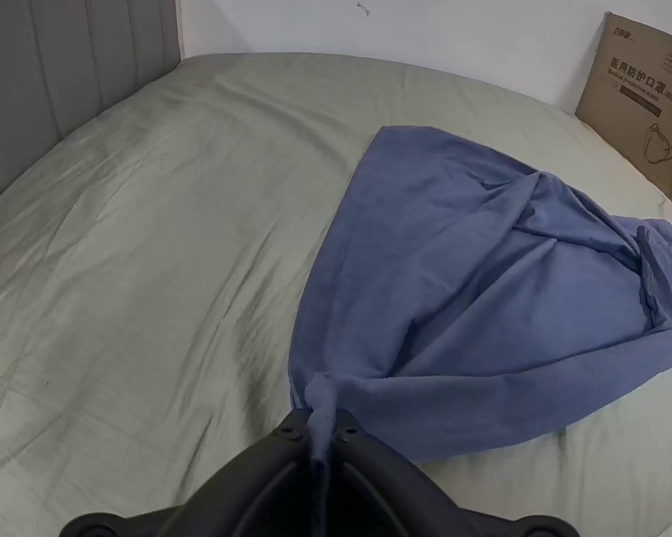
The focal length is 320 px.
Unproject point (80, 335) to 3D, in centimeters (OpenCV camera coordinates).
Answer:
(-17.4, 4.5, 16.6)

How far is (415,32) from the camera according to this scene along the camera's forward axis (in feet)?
2.70

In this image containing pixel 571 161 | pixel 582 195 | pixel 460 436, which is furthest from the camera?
pixel 571 161

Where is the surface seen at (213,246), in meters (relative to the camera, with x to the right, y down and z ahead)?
(-0.096, -0.018, 0.235)

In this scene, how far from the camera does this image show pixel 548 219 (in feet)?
0.95

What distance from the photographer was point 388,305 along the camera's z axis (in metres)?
0.21

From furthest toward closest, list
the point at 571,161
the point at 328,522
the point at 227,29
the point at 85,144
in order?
the point at 227,29 > the point at 571,161 > the point at 85,144 > the point at 328,522

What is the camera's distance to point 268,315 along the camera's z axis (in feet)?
0.65

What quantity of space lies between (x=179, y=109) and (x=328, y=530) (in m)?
0.56

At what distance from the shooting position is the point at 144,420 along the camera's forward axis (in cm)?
14.0

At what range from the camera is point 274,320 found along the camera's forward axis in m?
0.20

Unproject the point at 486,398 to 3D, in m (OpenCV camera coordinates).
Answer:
(0.091, 0.077, 0.166)

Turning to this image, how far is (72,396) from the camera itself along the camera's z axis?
0.450ft

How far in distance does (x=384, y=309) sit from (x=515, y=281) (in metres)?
0.12

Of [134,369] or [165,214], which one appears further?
[165,214]

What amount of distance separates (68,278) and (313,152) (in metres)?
0.28

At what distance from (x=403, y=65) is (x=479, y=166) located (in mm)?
705

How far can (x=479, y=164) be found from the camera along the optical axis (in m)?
0.35

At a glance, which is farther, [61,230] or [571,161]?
[571,161]

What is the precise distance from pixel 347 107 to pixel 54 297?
475mm

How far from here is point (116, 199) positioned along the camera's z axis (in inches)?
10.59

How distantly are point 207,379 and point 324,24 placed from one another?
1056mm

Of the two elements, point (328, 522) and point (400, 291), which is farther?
point (400, 291)
